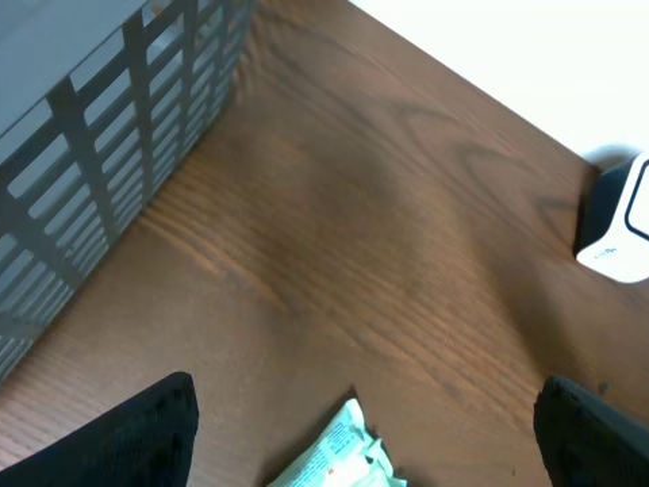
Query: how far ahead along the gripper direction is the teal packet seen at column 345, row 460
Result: Roughly 15.5 centimeters
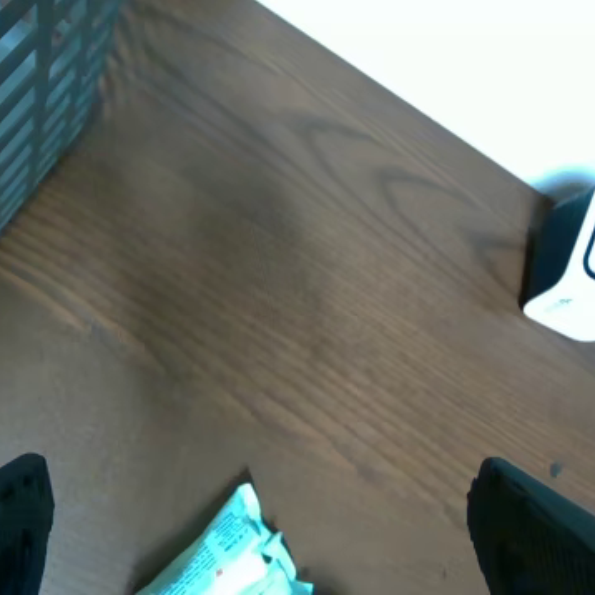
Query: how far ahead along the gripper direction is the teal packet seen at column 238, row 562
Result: Roughly 15.4 centimeters
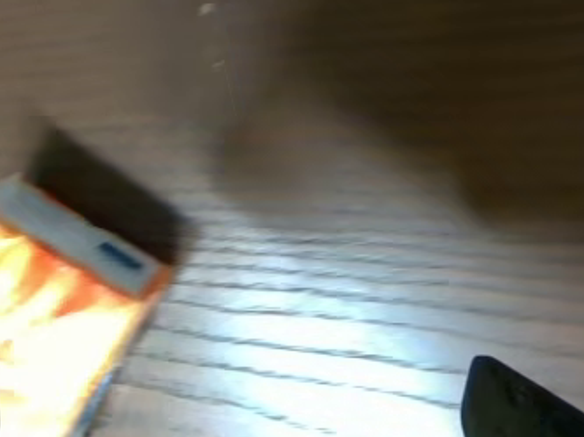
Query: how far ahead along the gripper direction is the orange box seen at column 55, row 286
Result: Roughly 3.9 centimeters
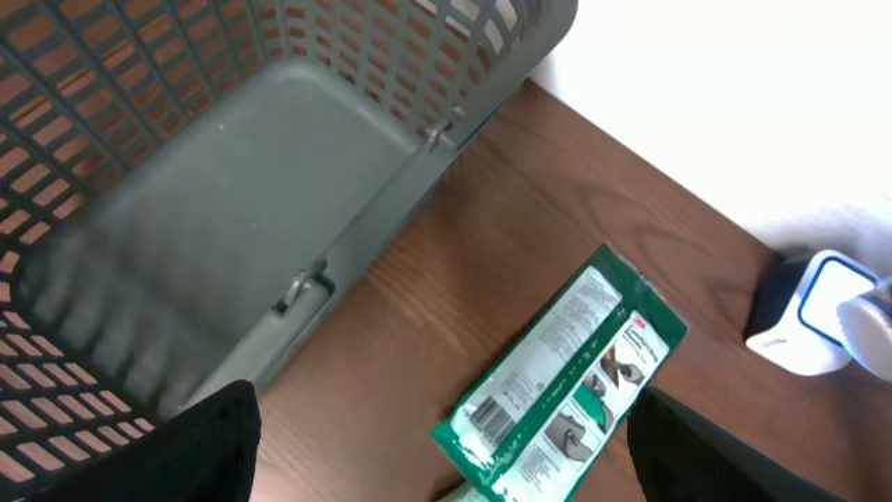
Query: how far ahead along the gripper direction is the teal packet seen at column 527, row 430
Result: Roughly 23.8 centimeters
